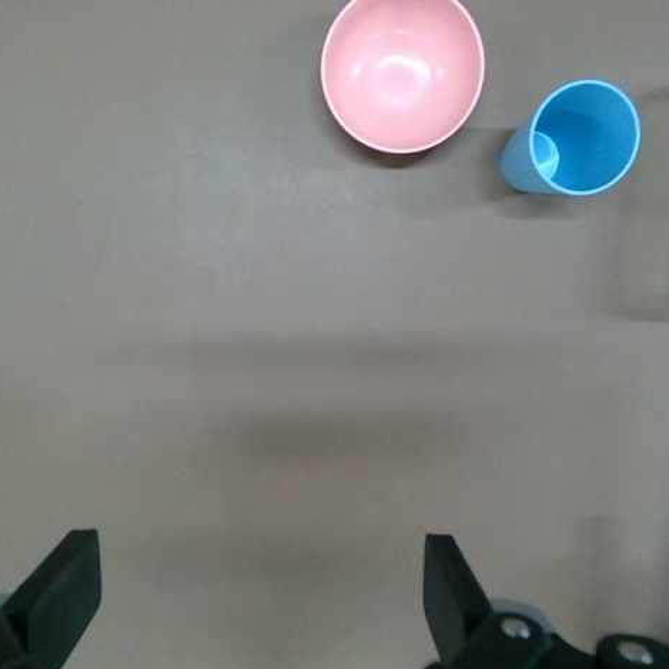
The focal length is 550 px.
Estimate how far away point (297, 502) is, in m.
0.568
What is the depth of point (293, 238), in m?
0.526
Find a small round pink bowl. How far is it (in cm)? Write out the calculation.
Location: (402, 60)
Edges: (321, 77), (482, 77)
Size in the image = 482 - 321 = 161 px
Real size ~ 13.4 cm
Depth = focal length * real size / size in the image = 550 * 13.4 / 161 = 45.8 cm
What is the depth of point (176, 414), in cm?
55.4
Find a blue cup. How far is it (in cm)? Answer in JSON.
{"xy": [576, 146], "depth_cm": 47.7}
